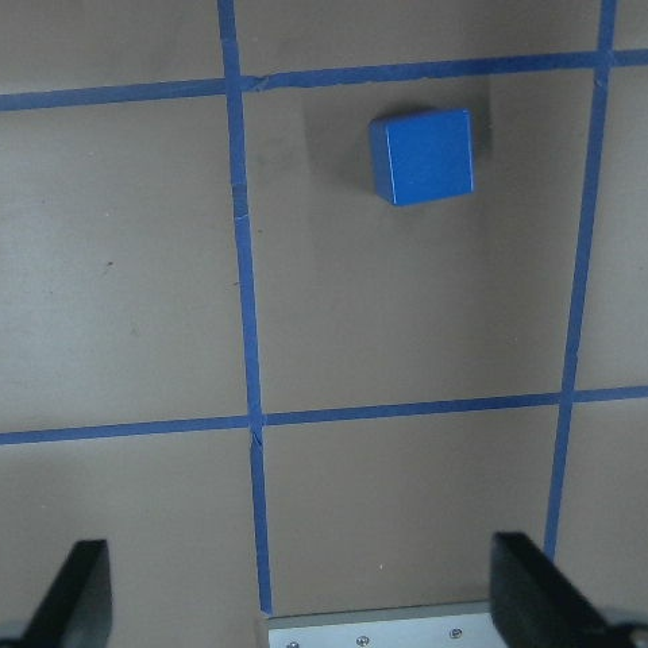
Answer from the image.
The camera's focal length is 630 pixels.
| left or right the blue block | Right |
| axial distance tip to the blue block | 0.220 meters |
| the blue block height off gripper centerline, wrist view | 0.137 meters up |
